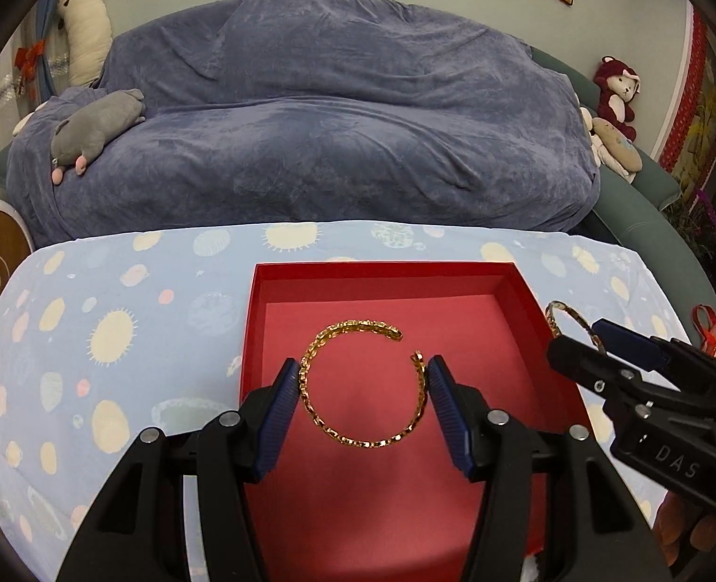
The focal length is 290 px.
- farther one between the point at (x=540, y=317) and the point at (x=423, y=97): point at (x=423, y=97)
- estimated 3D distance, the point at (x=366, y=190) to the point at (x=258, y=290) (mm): 573
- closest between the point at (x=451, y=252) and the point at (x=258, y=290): point at (x=258, y=290)
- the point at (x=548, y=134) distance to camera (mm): 859
